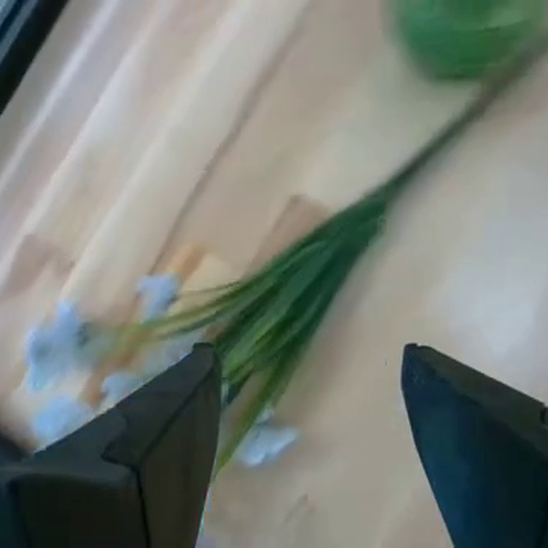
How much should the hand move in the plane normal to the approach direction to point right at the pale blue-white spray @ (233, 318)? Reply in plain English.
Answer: Aligning the claw with the pale blue-white spray @ (233, 318) in the gripper frame takes 3.0 cm left and 5.5 cm down.
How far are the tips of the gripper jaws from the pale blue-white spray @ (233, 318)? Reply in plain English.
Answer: The distance separating the pale blue-white spray @ (233, 318) from the fingertips is 15.7 cm.
